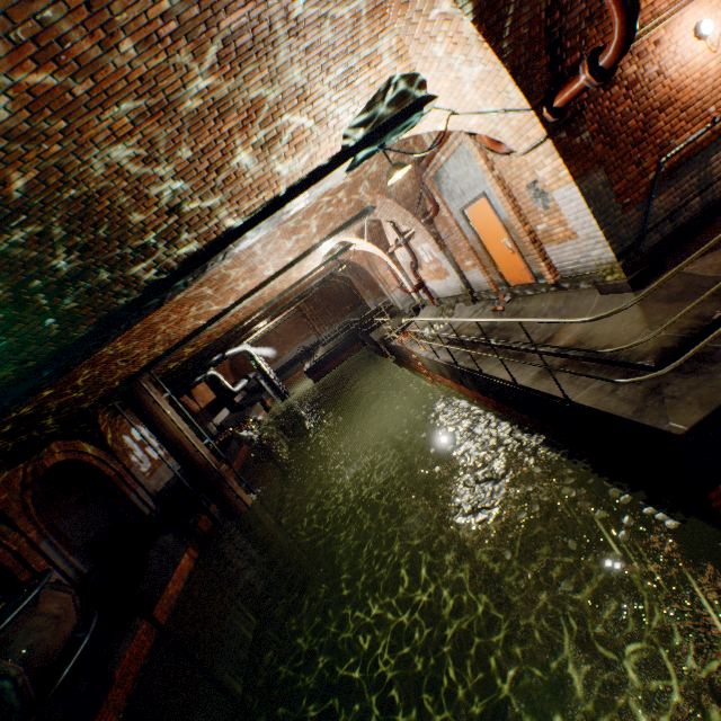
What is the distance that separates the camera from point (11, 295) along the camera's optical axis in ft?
11.5

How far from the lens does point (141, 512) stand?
47.2 feet

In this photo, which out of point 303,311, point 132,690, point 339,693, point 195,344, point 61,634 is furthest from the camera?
point 303,311

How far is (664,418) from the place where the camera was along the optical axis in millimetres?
3625

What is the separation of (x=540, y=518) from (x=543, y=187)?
7763mm

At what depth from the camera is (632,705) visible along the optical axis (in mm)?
5734

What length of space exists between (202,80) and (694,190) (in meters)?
7.02

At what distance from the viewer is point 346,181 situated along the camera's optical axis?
775 centimetres

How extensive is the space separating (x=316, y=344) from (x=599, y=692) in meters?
35.4

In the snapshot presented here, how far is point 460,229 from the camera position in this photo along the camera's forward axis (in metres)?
8.85

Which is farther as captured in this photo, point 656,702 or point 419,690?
point 419,690

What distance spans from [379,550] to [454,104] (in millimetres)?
13419

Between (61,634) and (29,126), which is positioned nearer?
(29,126)

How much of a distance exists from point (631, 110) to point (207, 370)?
2128cm

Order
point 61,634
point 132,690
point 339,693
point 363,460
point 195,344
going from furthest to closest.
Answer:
point 363,460, point 195,344, point 339,693, point 132,690, point 61,634

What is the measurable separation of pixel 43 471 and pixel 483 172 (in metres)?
15.3

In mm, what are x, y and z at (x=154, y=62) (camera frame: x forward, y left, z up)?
(2344, 1337, 1937)

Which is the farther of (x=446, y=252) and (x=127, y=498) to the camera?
(x=127, y=498)

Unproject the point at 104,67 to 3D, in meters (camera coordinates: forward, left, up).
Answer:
(2.14, 1.52, 1.75)

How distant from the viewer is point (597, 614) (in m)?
6.87

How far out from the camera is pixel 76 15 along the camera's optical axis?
1.78 meters

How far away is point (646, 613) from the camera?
625 centimetres

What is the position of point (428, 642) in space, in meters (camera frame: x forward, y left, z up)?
(9.10, -1.72, -7.12)
